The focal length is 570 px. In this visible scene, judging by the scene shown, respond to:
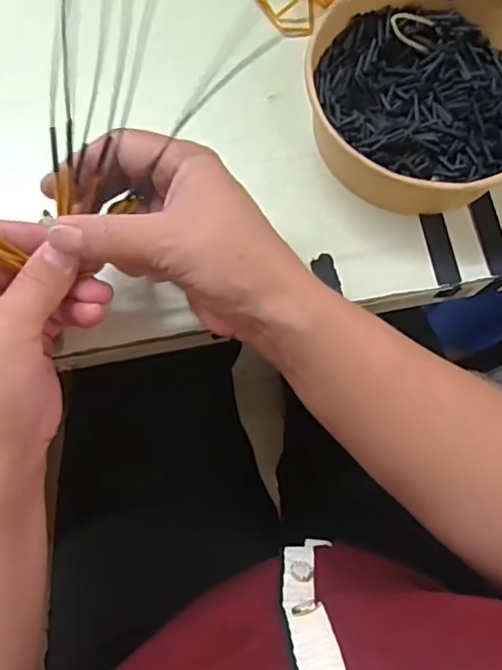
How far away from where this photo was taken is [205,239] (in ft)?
0.844

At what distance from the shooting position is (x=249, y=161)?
355 millimetres

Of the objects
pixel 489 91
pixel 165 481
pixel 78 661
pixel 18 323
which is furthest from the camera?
pixel 165 481

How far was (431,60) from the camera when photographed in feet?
1.154

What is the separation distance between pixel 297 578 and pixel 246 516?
0.243m

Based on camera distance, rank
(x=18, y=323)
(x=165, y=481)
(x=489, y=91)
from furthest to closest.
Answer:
1. (x=165, y=481)
2. (x=489, y=91)
3. (x=18, y=323)

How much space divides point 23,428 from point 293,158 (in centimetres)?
22.1

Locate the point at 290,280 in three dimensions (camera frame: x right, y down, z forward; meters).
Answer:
(0.019, -0.025, 0.267)

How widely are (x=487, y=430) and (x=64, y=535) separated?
0.376m

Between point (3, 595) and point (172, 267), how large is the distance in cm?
17.0

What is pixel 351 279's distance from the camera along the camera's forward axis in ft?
1.110

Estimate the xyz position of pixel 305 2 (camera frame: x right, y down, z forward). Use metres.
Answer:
(0.037, -0.221, 0.383)

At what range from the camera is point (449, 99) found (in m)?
0.349

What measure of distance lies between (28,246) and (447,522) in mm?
254

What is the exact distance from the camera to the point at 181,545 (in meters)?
0.552

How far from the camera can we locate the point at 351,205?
35.0 cm

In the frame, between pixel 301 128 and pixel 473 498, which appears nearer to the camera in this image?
pixel 473 498

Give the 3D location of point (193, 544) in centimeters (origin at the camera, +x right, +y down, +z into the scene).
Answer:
(-5.6, 20.4, 55.3)

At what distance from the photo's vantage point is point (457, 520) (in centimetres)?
28.6

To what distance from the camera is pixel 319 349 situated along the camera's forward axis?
0.882ft

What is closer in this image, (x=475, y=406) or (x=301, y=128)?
(x=475, y=406)
